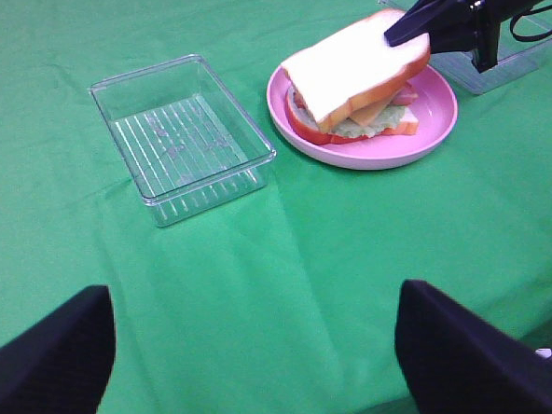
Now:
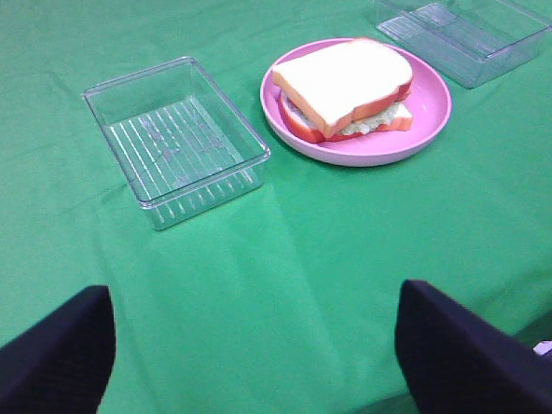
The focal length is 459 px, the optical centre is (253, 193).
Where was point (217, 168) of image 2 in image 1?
[222, 167]
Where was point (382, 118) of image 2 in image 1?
[388, 122]
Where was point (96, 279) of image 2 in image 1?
[98, 275]
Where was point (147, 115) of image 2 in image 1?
[153, 111]
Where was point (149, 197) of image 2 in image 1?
[153, 194]
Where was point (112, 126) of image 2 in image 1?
[117, 121]
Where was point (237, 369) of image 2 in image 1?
[236, 369]
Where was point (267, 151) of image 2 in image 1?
[272, 151]
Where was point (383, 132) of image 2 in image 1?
[389, 136]
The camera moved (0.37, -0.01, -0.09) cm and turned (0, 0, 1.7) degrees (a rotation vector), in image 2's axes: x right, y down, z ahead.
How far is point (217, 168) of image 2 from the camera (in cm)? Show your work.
In image 1: (222, 167)
Lens distortion: small
With the camera's turn undone = (222, 167) rotated by (0, 0, -1.7) degrees = (221, 168)
Parallax in x = 221 - 217 = 4 px, too small to triangulate
Estimated depth ≈ 48.9 cm
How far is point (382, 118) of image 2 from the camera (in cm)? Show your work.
In image 1: (388, 122)
Lens distortion: small
With the camera's turn undone = (388, 122) rotated by (0, 0, -1.7) degrees = (386, 118)
Parallax in x = 386 - 382 = 4 px, too small to triangulate
Estimated depth ≈ 50.0 cm
